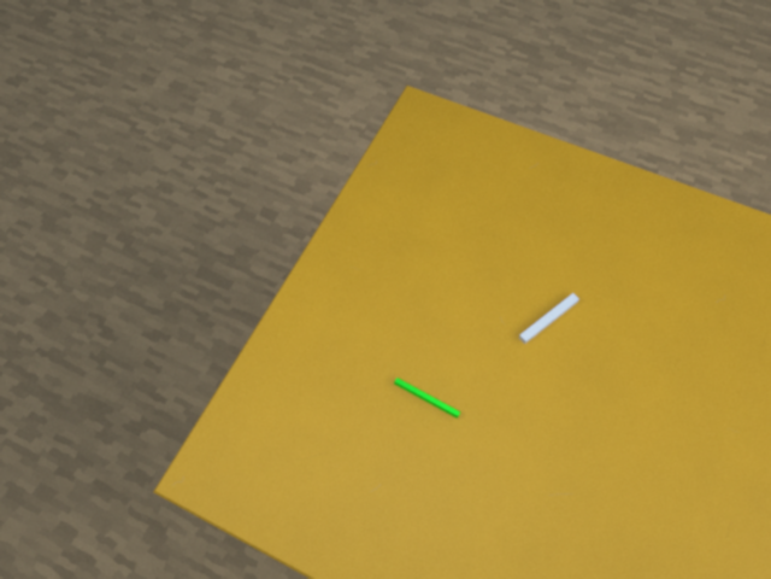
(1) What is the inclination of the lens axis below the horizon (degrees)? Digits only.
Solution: 63
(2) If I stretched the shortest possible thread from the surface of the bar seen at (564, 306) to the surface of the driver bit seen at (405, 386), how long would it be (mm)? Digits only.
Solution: 96
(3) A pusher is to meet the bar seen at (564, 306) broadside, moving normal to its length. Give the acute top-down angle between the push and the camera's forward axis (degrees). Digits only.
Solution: 38
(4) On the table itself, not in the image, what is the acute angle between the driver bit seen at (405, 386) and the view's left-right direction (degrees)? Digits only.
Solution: 30
